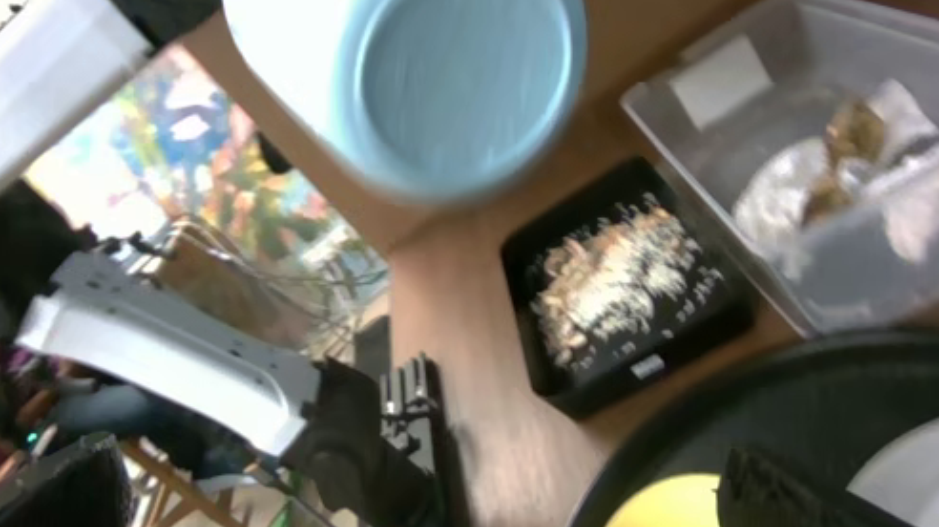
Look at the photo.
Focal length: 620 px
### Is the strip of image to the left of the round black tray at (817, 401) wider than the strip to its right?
yes

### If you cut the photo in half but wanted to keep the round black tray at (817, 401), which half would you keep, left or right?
right

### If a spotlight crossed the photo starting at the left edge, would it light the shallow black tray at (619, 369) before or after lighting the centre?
after

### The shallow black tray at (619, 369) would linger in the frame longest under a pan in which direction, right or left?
right

